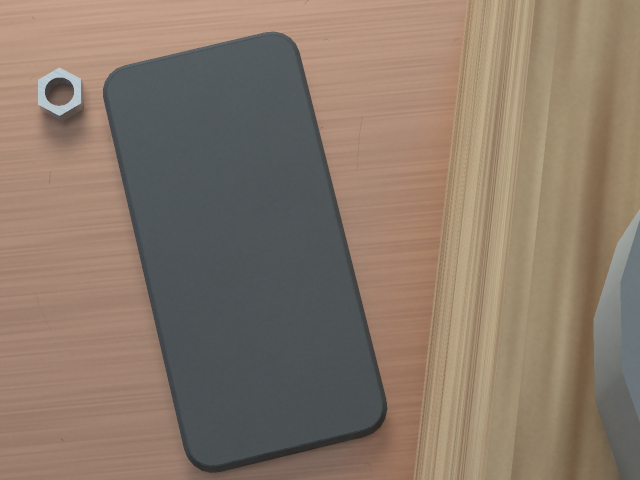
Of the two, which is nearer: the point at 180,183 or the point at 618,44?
the point at 618,44

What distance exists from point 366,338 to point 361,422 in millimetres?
30

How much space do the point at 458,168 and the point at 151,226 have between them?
15.8cm

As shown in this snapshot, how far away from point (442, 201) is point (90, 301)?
13.4 cm

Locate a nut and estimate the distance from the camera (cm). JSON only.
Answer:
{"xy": [53, 81], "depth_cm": 80.1}

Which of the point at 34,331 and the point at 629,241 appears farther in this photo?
the point at 34,331

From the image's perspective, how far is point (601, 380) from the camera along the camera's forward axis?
33.2cm

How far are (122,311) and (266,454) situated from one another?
75mm

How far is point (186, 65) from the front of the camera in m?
0.80

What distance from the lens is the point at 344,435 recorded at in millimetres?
772

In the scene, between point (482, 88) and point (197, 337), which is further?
point (197, 337)

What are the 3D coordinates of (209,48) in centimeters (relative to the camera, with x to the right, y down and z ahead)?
(-4.1, -7.1, 80.1)

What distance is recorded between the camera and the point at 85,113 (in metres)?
0.80

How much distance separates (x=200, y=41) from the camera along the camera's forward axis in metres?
0.81

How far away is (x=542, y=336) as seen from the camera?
34.3cm

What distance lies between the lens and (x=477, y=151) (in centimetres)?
52.9

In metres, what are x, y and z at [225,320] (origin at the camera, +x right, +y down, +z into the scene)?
(-0.034, 0.029, 0.780)

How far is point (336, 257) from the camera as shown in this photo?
0.79 metres
